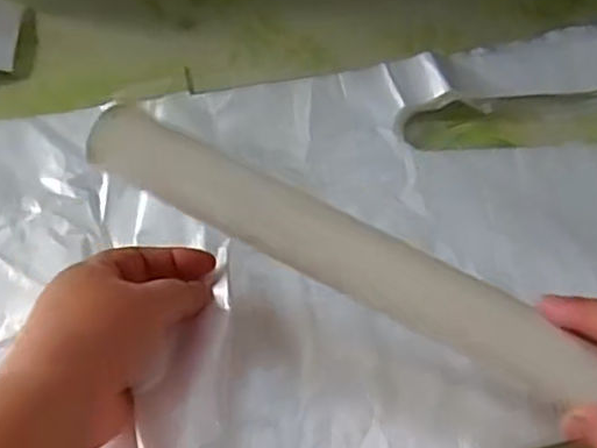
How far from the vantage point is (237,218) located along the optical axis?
386 mm

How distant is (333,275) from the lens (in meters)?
0.381

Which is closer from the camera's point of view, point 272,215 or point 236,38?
point 272,215

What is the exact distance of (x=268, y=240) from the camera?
38.3cm

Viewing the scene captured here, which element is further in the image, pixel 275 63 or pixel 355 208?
pixel 275 63

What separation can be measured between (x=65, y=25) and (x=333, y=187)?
28.2 centimetres

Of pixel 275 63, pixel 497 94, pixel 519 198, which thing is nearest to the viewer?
pixel 519 198

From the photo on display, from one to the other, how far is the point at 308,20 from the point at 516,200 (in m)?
0.246

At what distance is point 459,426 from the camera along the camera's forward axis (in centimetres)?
40.3

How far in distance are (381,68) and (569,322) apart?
276mm

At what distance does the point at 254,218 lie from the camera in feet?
1.267

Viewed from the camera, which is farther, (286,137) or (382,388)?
(286,137)

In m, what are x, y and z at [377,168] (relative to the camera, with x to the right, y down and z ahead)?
(0.056, -0.039, 0.514)

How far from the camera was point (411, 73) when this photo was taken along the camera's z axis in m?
0.547

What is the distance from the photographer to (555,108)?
536 millimetres

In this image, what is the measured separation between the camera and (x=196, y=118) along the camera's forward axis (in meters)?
0.527

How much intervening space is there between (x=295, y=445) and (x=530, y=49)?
35.6 cm

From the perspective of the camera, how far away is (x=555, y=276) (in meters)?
0.452

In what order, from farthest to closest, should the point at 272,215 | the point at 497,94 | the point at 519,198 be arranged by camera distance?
the point at 497,94 → the point at 519,198 → the point at 272,215

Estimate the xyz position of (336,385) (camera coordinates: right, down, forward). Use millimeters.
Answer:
(23, 96, 428)

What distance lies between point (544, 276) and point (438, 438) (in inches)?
5.05

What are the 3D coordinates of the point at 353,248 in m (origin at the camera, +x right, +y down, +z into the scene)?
(0.029, 0.013, 0.381)

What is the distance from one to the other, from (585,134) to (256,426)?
315mm
